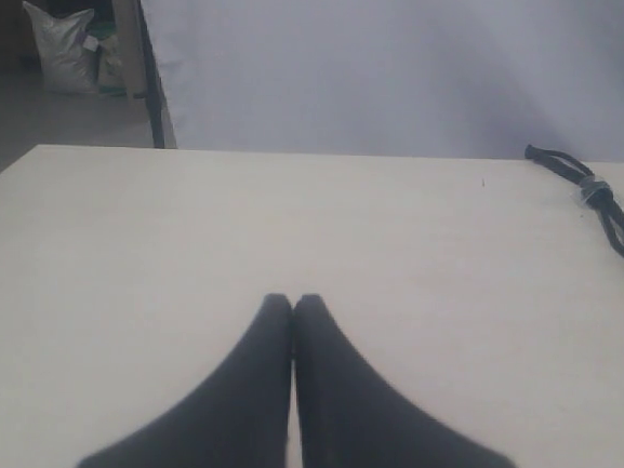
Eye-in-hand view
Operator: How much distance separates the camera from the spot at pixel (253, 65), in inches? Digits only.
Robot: 31.2
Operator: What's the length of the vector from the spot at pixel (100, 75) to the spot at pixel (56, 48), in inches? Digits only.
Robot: 11.7
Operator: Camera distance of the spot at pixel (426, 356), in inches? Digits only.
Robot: 14.9
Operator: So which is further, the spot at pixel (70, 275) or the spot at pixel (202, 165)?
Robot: spot at pixel (202, 165)
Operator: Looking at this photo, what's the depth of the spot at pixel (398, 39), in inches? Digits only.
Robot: 29.7
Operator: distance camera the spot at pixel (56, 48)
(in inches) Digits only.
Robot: 125.3
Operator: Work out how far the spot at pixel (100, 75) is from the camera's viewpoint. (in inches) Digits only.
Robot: 127.3
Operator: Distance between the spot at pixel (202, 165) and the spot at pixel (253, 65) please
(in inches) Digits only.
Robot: 8.4
